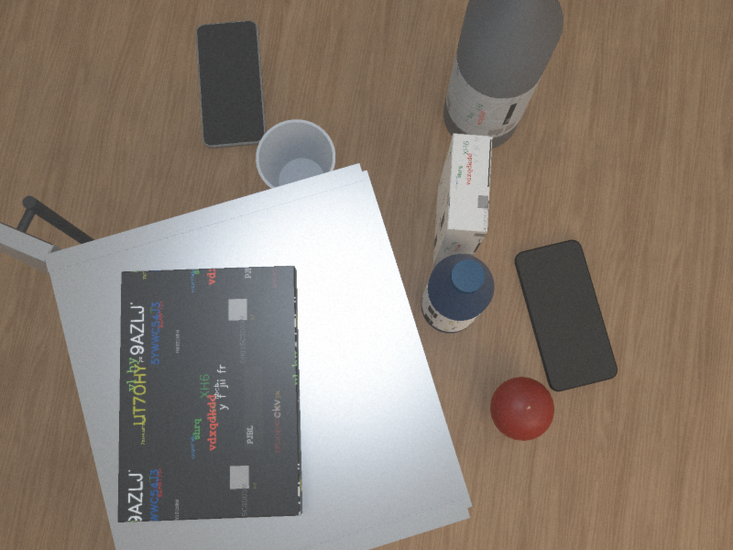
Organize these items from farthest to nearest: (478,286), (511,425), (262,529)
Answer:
(511,425) > (478,286) > (262,529)

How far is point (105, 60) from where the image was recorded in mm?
1013

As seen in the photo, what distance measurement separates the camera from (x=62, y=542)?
91.5cm

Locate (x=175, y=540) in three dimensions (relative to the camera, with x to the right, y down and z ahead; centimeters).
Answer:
(-12.0, 16.6, 53.9)

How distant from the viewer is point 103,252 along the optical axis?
57.2cm

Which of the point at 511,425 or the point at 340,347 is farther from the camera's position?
the point at 511,425

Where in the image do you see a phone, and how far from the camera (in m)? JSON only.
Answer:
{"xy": [230, 84], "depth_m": 0.998}

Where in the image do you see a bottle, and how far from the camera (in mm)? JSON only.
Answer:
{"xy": [456, 292], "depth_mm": 800}

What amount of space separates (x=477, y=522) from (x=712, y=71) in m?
0.584

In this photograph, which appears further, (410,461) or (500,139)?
(500,139)

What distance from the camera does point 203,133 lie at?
988 mm

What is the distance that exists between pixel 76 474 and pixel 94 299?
43.3 centimetres

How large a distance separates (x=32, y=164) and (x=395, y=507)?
26.00 inches

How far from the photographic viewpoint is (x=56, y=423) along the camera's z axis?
3.076 feet

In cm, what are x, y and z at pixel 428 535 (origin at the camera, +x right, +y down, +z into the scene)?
(6.6, 27.7, 91.5)

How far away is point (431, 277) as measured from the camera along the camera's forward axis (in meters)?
0.834

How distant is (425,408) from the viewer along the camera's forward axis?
0.553m

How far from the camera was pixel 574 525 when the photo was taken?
3.008ft

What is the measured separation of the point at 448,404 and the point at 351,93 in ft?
1.226
